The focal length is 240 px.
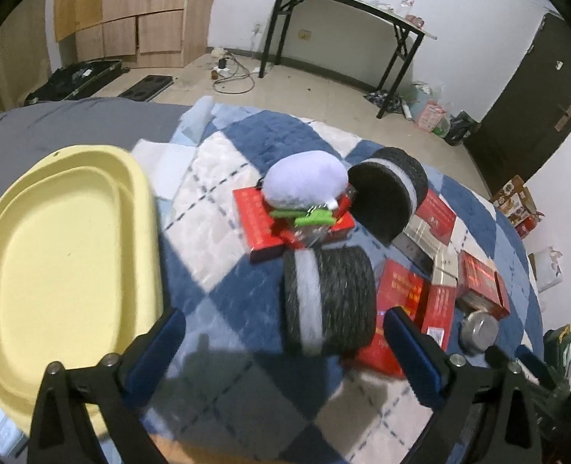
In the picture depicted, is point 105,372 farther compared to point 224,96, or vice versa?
point 224,96

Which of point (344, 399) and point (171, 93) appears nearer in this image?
point (344, 399)

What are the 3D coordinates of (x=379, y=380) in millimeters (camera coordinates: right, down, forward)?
(79, 123, 162)

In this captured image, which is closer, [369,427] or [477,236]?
[369,427]

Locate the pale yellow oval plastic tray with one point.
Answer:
[65,265]

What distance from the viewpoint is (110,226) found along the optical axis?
174mm

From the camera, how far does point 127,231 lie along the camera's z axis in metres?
0.157

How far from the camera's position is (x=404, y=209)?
181 millimetres

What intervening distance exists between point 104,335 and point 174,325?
0.113 meters

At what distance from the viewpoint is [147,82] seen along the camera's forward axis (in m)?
1.020

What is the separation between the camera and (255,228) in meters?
0.176

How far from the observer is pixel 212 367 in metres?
0.147

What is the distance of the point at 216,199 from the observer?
208 millimetres

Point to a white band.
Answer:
[309, 300]

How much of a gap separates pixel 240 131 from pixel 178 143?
0.070 meters

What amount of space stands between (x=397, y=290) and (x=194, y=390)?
174 mm

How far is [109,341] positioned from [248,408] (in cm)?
11.9

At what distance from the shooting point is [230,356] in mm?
153

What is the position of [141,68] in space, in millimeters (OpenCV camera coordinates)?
(-1028, -1200, 1196)
